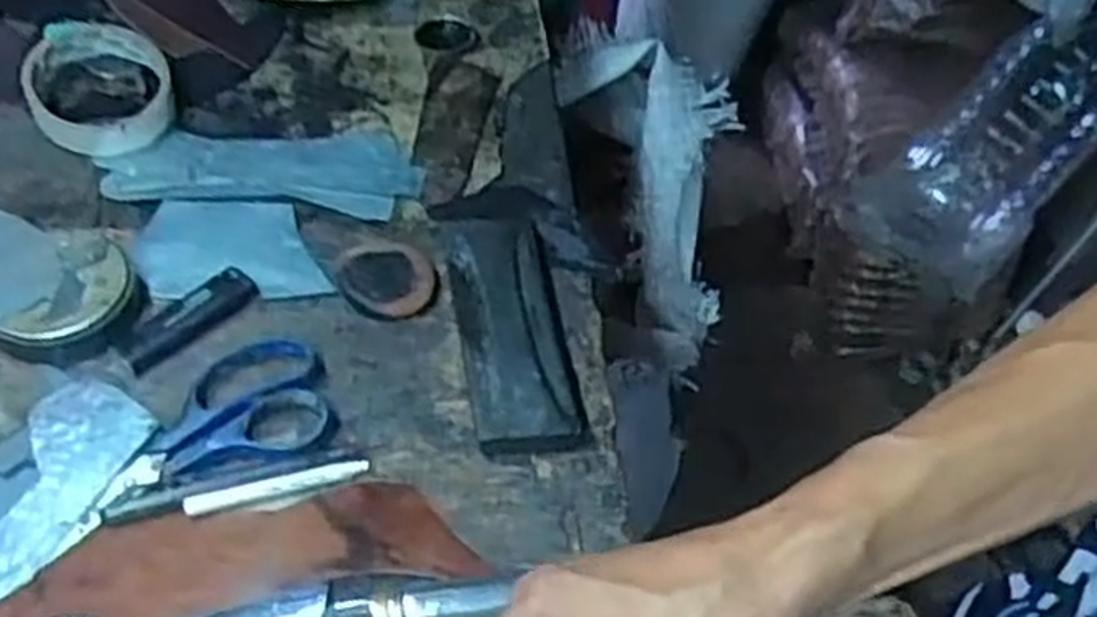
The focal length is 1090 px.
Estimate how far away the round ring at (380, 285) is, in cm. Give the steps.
Endpoints: (335, 280), (439, 280)
Actual span ≈ 5.7 cm
Span in the image = 439 - 335 = 104 px
Depth = focal length · actual span / span in the image = 1090 · 5.7 / 104 = 59.7 cm
